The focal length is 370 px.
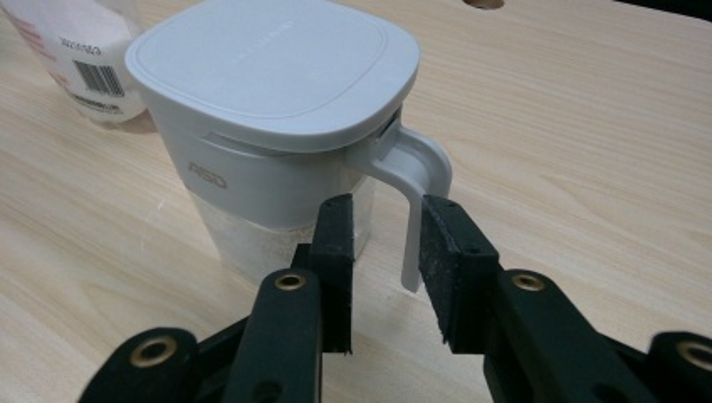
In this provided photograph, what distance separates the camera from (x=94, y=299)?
0.181 m

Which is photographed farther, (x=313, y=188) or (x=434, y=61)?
(x=434, y=61)

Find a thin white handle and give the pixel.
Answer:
[412, 188]

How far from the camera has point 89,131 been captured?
0.839 feet

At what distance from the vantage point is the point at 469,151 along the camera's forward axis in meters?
0.258

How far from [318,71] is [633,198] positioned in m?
0.231

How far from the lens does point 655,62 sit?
34.6 centimetres

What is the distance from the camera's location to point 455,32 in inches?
14.45

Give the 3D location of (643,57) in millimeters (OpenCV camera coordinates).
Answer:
(280, -139, 351)

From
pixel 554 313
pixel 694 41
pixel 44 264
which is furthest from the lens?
pixel 694 41

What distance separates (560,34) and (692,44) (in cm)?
13.3

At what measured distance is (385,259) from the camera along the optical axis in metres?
0.201

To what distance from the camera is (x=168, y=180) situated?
23.0 cm

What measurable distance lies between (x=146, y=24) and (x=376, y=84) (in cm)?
34.7

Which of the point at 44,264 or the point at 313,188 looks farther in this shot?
the point at 44,264

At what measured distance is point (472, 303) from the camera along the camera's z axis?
0.250 feet

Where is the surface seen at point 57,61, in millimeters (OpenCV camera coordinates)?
(-178, -84, 217)

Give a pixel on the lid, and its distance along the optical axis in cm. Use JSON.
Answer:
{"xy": [272, 68], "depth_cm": 11.7}
